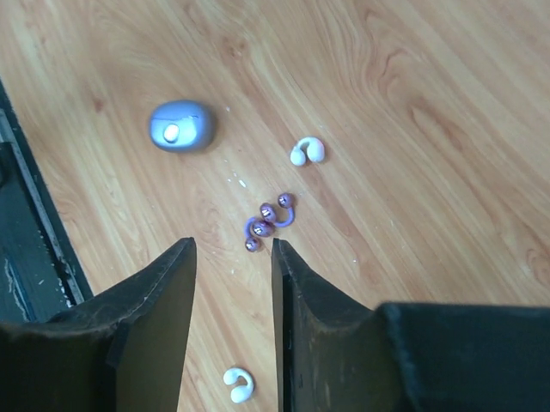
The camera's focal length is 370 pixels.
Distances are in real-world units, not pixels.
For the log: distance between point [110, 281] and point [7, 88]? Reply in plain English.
About 30 centimeters.

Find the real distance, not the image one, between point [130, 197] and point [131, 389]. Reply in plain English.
About 33 centimeters apart.

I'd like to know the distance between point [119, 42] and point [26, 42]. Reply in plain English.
Close to 16 centimeters.

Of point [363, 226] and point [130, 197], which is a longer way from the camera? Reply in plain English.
point [130, 197]

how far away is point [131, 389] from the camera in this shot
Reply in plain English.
The camera is 7 centimeters from point [131, 389].

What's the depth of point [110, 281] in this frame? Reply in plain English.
Roughly 38 centimeters from the viewpoint.

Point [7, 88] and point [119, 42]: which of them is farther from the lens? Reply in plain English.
Point [7, 88], it's more distant.

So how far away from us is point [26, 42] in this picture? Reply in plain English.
Around 43 centimeters.

